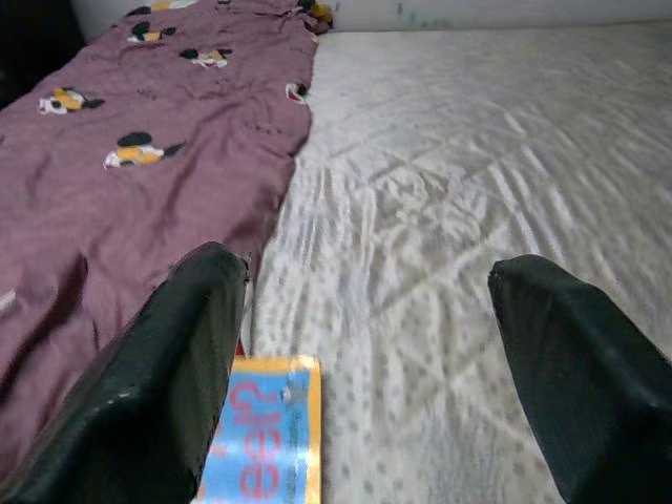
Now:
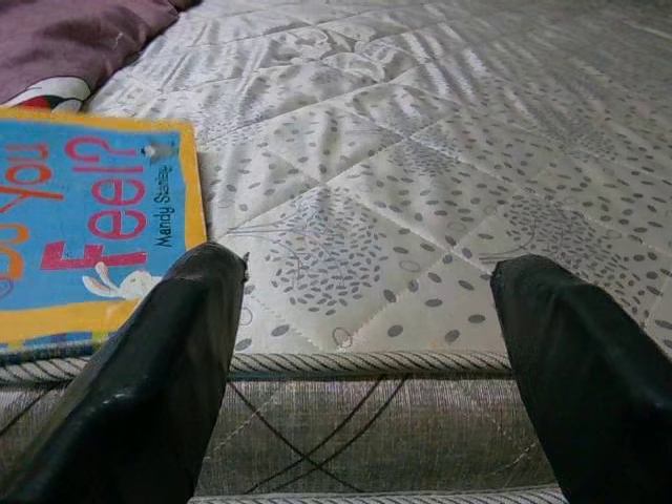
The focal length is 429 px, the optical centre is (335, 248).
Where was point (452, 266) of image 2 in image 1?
hidden
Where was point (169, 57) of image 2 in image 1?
[299, 222]
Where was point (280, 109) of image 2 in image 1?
[400, 290]
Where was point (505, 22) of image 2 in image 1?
[586, 134]
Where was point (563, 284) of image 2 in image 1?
on the gripper
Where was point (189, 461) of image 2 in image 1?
on the gripper
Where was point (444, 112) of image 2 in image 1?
hidden
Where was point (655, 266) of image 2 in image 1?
out of view
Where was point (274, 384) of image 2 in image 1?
out of view
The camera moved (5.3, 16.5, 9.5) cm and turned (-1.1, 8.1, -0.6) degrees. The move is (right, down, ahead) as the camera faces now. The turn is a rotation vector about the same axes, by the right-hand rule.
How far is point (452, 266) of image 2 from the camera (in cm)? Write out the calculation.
Match in image 1: hidden, so can't triangulate
Depth by eye ≈ 24.6 cm
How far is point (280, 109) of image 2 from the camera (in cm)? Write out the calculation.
Match in image 1: (400, 290)
Lens distortion: small
With the camera's turn undone = (400, 290) rotated by (1.1, -8.1, 0.6) degrees = (338, 282)
Disparity in y = 282 − 109 = 173 px
Pixels from centre = 282 − 248 = 34 px
Depth = (focal length × move down − pixels from centre × move ahead) ÷ disparity = (429 × 16.5 − 34 × 9.5) ÷ 173 = (7078.5 − 323) ÷ 173 = 6755.5 ÷ 173 = 39.0 cm
